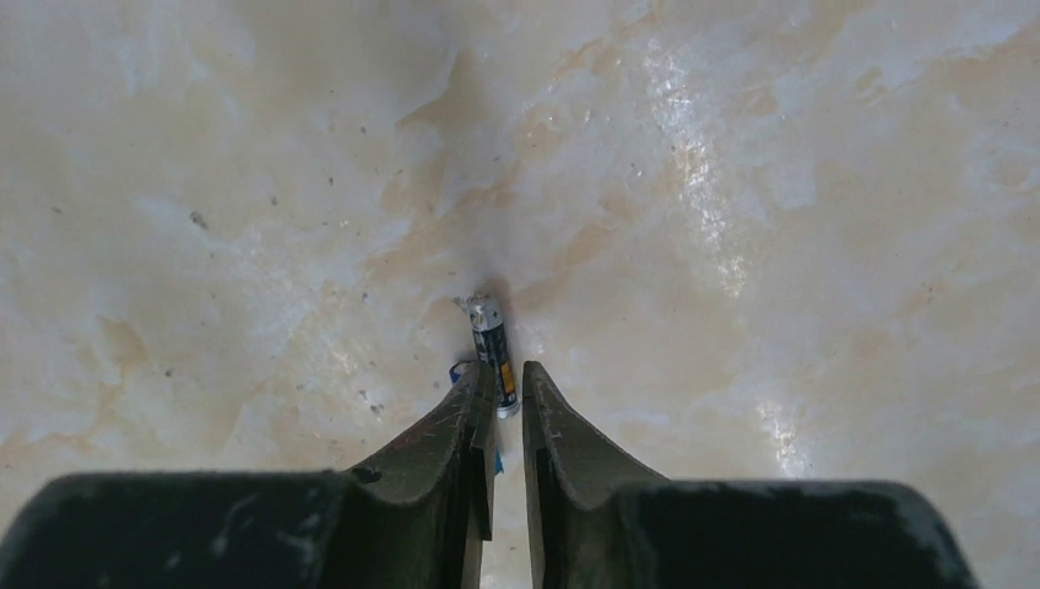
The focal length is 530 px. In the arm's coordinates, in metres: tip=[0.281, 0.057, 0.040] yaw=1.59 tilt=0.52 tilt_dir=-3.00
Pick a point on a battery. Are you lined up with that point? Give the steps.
Battery: pixel (482, 307)
Going straight down, the gripper lands at: (512, 333)
Offset right in the picture ~ -0.009 m
Offset up in the picture ~ 0.010 m
Picture right, in the arm's axes = (cos(yaw), sin(yaw)) = (cos(1.59), sin(1.59)) = (-0.019, 1.000)
Picture up, in the arm's axes = (-sin(yaw), cos(yaw)) = (-1.000, -0.019)
Move = offset right * picture right + offset up * picture up = -0.009 * (-0.019, 1.000) + 0.010 * (-1.000, -0.019) = (-0.010, -0.009) m
Goal = tip + move = (0.281, 0.057) + (-0.010, -0.009) = (0.271, 0.048) m
Length of the move = sqrt((-0.010)**2 + (-0.009)**2) = 0.013 m
Lined up (within 0.02 m)? 0.013 < 0.02, so yes
